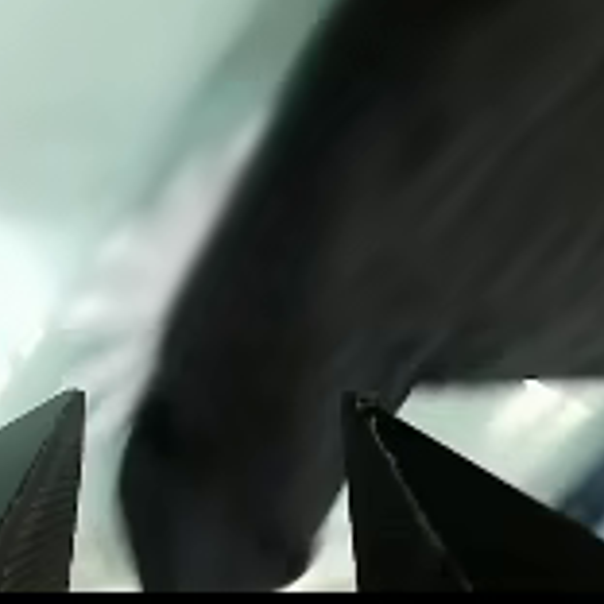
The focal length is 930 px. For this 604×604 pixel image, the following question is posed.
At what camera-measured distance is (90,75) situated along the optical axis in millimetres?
174

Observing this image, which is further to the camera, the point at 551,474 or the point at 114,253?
the point at 551,474

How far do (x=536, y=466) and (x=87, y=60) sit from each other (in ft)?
1.811

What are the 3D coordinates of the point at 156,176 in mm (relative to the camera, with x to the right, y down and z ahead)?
(-32, -28, 205)

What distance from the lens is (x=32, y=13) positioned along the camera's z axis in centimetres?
15.7

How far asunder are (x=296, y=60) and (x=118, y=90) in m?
0.047

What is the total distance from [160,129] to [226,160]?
0.025 m

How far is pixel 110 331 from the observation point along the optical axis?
230mm

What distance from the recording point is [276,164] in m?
0.231

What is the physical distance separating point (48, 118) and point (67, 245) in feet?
0.113

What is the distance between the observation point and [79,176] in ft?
0.620

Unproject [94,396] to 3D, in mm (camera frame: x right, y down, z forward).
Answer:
(-55, 25, 244)

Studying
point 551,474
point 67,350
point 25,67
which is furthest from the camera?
point 551,474

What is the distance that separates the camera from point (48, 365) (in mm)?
223

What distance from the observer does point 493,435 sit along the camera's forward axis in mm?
539

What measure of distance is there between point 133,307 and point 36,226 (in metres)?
0.045

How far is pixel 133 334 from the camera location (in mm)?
237

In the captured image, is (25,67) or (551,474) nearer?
(25,67)

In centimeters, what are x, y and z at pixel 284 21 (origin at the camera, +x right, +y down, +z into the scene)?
(-0.4, -6.1, 20.0)

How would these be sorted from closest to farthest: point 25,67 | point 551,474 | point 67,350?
point 25,67, point 67,350, point 551,474

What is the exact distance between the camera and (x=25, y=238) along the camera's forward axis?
19.0 centimetres

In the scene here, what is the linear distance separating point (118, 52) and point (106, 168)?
27 mm

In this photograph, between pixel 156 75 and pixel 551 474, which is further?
pixel 551 474
